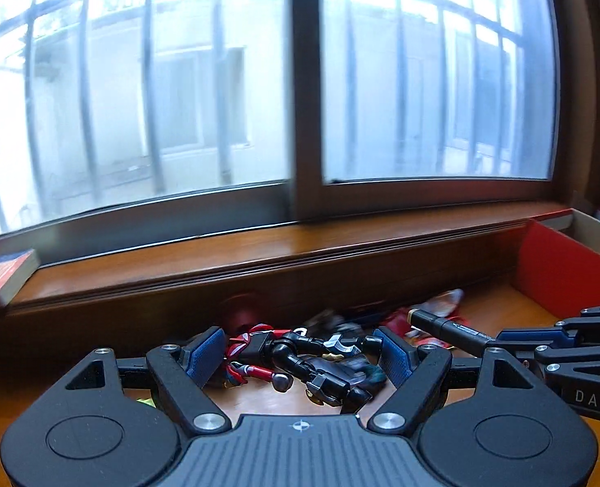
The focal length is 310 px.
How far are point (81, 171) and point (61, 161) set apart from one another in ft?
0.152

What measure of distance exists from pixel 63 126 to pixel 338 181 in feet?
1.549

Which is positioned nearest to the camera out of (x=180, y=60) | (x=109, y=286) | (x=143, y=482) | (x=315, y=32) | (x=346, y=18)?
(x=143, y=482)

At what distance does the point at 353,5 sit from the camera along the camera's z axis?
17.34 inches

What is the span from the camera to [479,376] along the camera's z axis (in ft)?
0.226

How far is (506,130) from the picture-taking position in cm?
66.2

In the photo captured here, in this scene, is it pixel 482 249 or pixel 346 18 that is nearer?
pixel 482 249

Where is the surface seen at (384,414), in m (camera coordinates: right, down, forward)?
(0.019, 0.038, 0.059)

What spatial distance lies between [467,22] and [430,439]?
82.6 cm

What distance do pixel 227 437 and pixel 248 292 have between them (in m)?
0.270

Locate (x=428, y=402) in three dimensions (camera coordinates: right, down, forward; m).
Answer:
(0.032, 0.040, 0.065)

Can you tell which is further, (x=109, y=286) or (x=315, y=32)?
(x=315, y=32)

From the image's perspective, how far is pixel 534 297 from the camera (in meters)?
0.380

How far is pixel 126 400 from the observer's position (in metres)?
0.058

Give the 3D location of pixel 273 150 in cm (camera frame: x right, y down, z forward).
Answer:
(-4.5, -16.1, 51.3)

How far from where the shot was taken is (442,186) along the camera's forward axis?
0.479 metres

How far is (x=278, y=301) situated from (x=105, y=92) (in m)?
0.437

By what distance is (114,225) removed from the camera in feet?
1.239

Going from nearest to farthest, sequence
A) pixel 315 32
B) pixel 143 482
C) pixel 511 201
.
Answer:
pixel 143 482 < pixel 315 32 < pixel 511 201

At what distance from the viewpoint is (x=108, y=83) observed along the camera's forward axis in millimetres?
382

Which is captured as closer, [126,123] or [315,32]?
[315,32]

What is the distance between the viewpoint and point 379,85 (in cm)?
52.6

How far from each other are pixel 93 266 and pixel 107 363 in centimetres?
31.2
